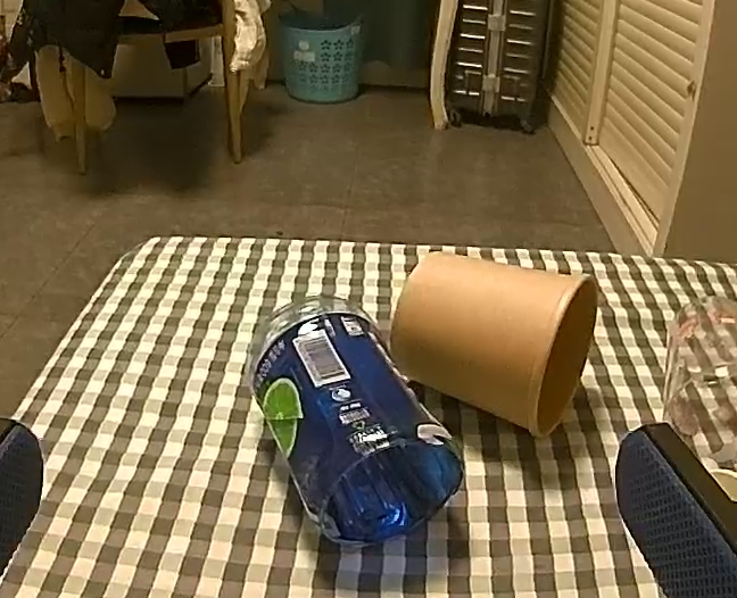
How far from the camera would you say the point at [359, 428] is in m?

Relative to the camera, the point at [359, 428] sits at a depth of 0.276 m.

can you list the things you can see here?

there's a blue-labelled plastic container, a brown paper cup, a clear plastic item at the right edge, a checkered tablecloth, a chair with clothes on it, a light blue basket, a suitcase and slatted doors.

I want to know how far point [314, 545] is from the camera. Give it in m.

Relative to the camera, point [314, 545] sits at a depth of 0.301 m.

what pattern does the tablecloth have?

a checkered gingham pattern

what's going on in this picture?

a cut-open plastic bottle with a blue label and a brown paper cup lie on their sides on a checkered tablecloth, with a room behind the table.

